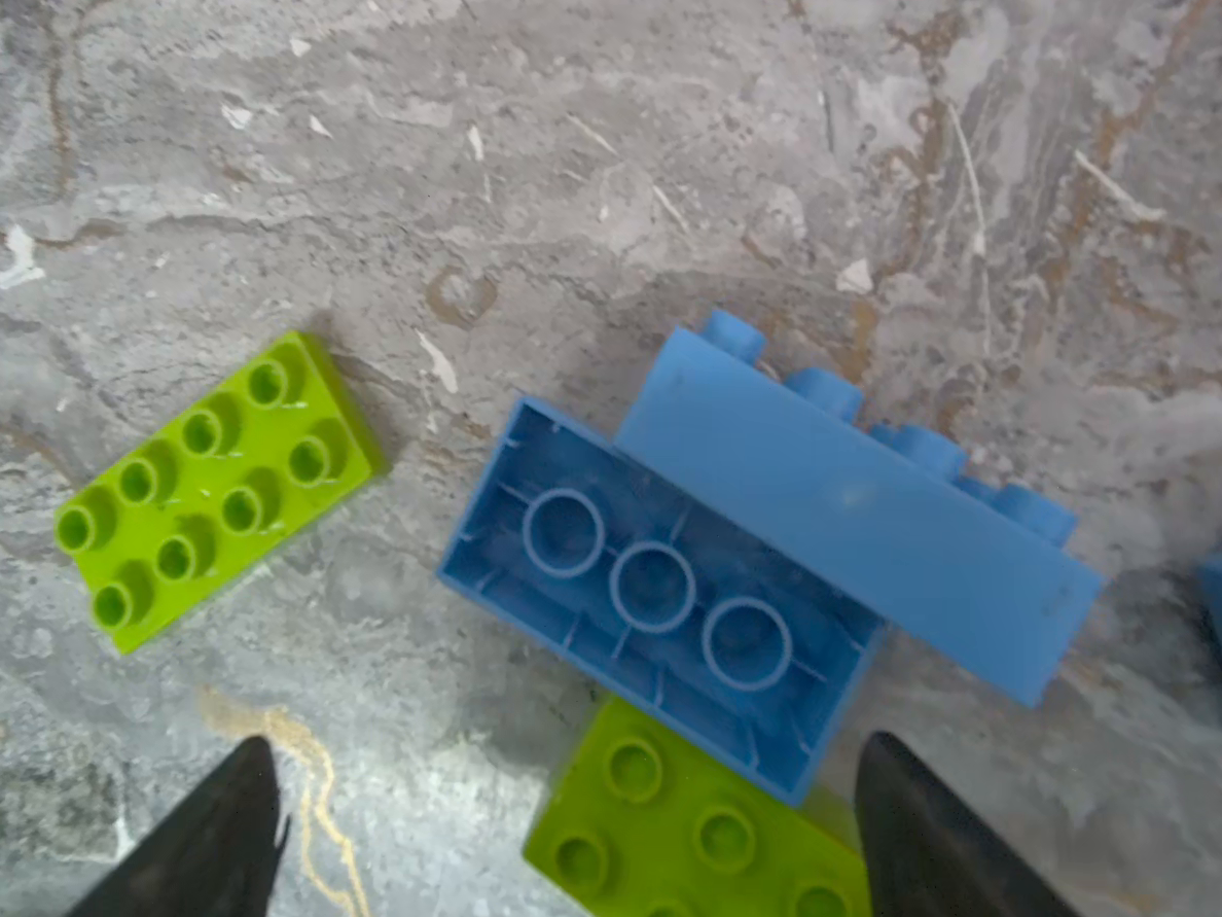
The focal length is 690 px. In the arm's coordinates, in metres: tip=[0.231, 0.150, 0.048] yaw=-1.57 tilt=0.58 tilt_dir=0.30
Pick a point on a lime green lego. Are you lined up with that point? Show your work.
Lime green lego: pixel (266, 450)
Going straight down, the gripper lands at: (600, 722)
Gap right in the picture ≈ -0.069 m
Gap up in the picture ≈ 0.042 m
Picture right, in the arm's axes = (cos(yaw), sin(yaw)) = (cos(-1.57), sin(-1.57)) = (0.001, -1.000)
Picture up, in the arm's axes = (-sin(yaw), cos(yaw)) = (1.000, 0.001)
Move = gap right * picture right + gap up * picture up = -0.069 * (0.001, -1.000) + 0.042 * (1.000, 0.001) = (0.042, 0.069) m
Goal = tip + move = (0.231, 0.150) + (0.042, 0.069) = (0.273, 0.219) m
Length of the move = sqrt(0.042^2 + 0.069^2) = 0.081 m
Lined up (within 0.02 m)? 0.081 >= 0.02, so no
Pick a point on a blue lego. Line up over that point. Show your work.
Blue lego: pixel (588, 553)
Going straight down, the gripper lands at: (600, 722)
Gap right in the picture ≈ -0.001 m
Gap up in the picture ≈ 0.027 m
Picture right, in the arm's axes = (cos(yaw), sin(yaw)) = (cos(-1.57), sin(-1.57)) = (0.001, -1.000)
Picture up, in the arm's axes = (-sin(yaw), cos(yaw)) = (1.000, 0.001)
Move = gap right * picture right + gap up * picture up = -0.001 * (0.001, -1.000) + 0.027 * (1.000, 0.001) = (0.027, 0.001) m
Goal = tip + move = (0.231, 0.150) + (0.027, 0.001) = (0.258, 0.151) m
Length of the move = sqrt(0.027^2 + 0.001^2) = 0.027 m
Lined up before the move (within 0.02 m)? 0.027 >= 0.02, so no
